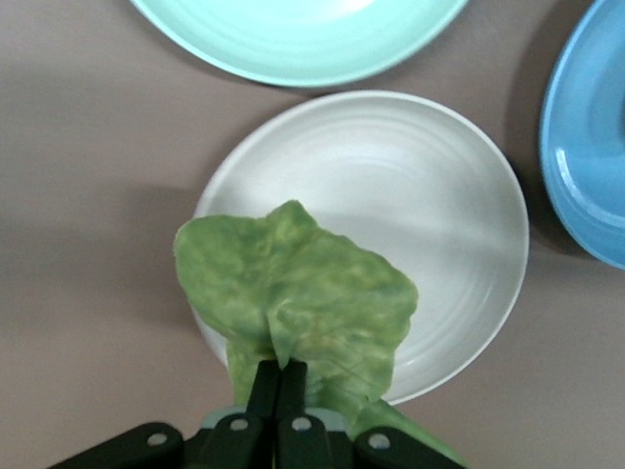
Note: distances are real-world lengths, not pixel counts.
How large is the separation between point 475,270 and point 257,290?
0.579ft

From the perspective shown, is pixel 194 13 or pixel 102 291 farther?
pixel 102 291

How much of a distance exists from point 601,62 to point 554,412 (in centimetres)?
25.1

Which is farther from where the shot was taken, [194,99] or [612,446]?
[612,446]

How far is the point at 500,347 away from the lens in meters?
0.326

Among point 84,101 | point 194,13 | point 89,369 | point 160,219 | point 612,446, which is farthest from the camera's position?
point 612,446

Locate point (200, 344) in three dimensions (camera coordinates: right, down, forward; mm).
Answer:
(-71, 69, 297)

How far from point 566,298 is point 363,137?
7.32 inches

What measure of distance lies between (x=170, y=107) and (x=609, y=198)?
259 millimetres

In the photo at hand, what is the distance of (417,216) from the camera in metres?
0.276

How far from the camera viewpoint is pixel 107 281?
0.275 meters

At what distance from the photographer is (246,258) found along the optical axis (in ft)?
0.518

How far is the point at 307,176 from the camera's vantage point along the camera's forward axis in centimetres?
25.9

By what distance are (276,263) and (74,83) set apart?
16.1cm

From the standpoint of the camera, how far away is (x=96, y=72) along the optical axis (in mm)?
236

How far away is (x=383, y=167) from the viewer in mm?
263

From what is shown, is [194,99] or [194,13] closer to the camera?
[194,13]

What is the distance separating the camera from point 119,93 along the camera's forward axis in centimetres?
24.1

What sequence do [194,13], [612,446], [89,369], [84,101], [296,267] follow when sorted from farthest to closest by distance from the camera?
1. [612,446]
2. [89,369]
3. [84,101]
4. [194,13]
5. [296,267]

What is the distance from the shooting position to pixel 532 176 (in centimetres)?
28.3

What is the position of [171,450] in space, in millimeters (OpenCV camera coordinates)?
(-33, 50, 108)

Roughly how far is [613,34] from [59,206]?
31.3 cm

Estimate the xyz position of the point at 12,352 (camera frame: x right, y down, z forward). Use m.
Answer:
(-0.182, 0.071, 0.284)
